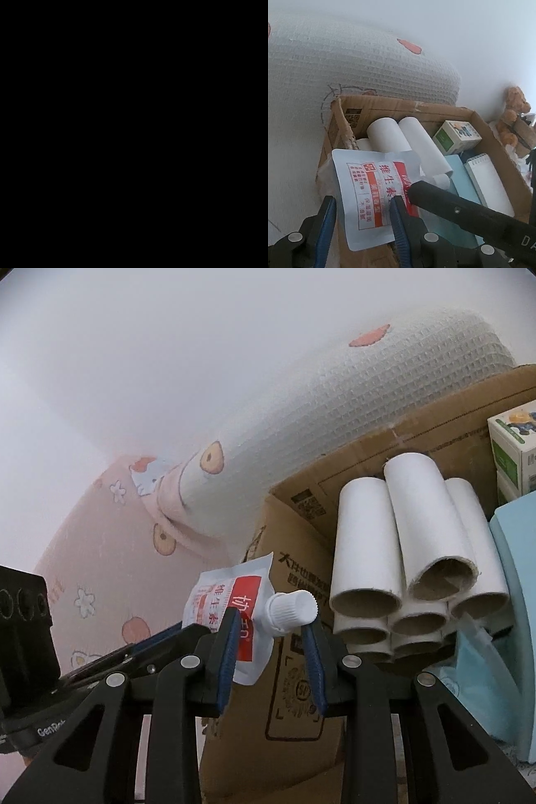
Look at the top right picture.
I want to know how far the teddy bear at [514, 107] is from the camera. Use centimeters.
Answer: 76.3 cm
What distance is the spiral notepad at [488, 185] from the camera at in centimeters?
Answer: 30.9 cm
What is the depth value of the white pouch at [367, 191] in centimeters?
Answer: 12.3 cm
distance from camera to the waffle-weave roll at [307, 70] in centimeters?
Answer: 26.2 cm
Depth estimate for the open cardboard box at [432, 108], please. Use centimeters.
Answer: 31.8 cm
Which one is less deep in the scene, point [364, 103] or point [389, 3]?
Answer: Point [364, 103]
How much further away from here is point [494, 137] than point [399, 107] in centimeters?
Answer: 9.0 cm
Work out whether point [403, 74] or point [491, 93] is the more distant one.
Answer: Point [491, 93]
